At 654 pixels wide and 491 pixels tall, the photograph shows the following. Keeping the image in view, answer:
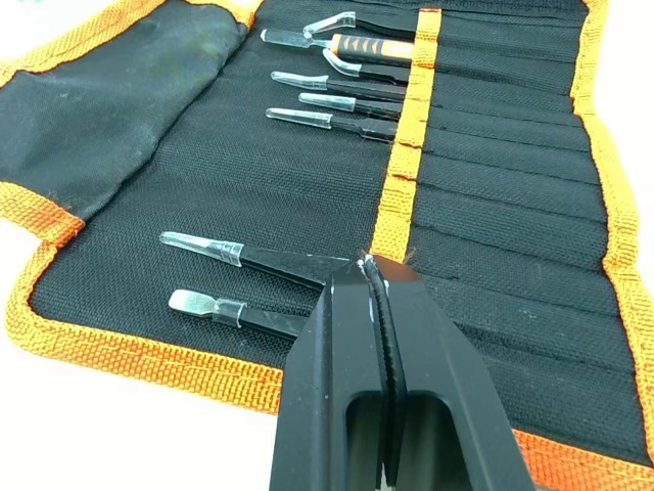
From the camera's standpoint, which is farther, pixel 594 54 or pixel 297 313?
pixel 594 54

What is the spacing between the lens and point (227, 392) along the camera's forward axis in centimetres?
9.3

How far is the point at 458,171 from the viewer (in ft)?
0.435

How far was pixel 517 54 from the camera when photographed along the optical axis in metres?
0.178

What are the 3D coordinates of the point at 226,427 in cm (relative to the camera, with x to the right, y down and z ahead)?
(-2.3, 4.1, 8.9)

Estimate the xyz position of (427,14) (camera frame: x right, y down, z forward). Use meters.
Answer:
(0.048, -0.111, 0.192)

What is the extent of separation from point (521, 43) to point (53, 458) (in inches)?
8.84

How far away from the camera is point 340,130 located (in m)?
0.148

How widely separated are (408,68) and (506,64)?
0.142ft

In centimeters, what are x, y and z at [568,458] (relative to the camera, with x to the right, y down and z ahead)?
(5.1, 4.5, 8.3)

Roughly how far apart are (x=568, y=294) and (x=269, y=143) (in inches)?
4.26

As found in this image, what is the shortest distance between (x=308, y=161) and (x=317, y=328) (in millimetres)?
83

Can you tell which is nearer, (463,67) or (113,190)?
(113,190)

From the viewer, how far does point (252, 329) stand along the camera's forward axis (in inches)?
3.97

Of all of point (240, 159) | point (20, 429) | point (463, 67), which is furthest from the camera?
point (463, 67)

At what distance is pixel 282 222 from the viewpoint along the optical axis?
0.415ft

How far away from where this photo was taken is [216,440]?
0.087m

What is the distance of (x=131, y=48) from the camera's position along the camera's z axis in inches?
6.82

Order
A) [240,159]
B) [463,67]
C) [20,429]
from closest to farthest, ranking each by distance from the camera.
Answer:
1. [20,429]
2. [240,159]
3. [463,67]

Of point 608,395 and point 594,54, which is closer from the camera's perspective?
point 608,395

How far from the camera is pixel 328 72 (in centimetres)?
17.6

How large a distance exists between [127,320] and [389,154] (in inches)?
3.73

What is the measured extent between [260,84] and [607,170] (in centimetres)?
13.6
